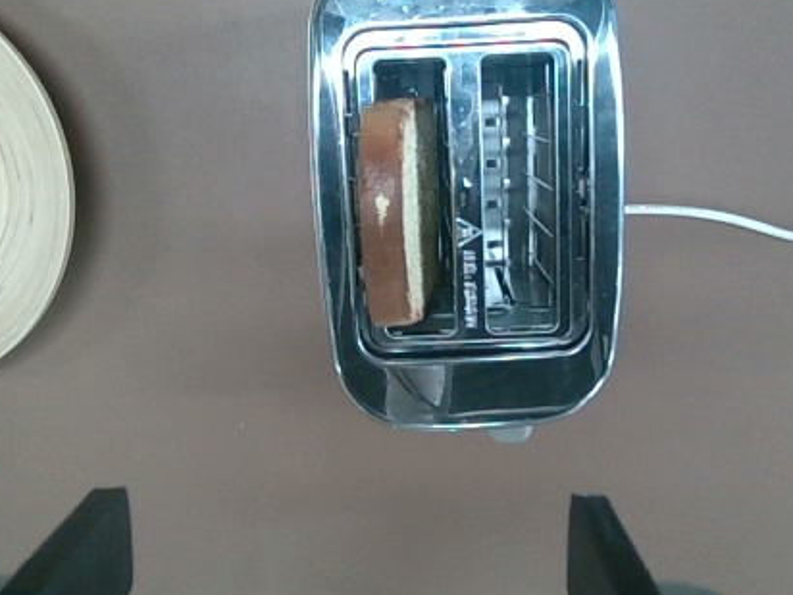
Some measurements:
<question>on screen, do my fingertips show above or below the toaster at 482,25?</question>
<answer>Below.</answer>
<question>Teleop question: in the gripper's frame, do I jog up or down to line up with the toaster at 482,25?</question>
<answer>Up.</answer>
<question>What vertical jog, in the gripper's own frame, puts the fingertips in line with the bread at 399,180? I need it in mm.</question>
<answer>Up by 67 millimeters.</answer>
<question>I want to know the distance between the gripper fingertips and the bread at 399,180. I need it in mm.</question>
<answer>177 millimeters.</answer>
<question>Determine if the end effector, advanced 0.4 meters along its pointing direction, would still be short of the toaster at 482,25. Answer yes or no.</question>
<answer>No.</answer>
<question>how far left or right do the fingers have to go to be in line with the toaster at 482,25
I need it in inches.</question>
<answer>Right by 1.9 inches.</answer>
